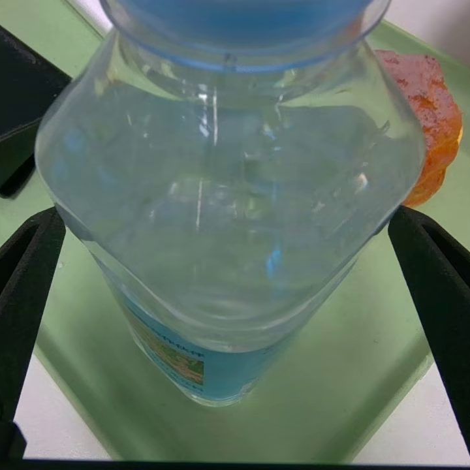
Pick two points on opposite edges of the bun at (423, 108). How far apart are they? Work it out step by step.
Physical size: about 6.1 cm
Edge pixels: (413, 54), (438, 189)
Size in the image = sqrt((438 - 413)^2 + (189 - 54)^2) = 137 px
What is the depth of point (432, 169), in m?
0.171
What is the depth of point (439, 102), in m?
0.169
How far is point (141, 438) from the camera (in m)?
0.165
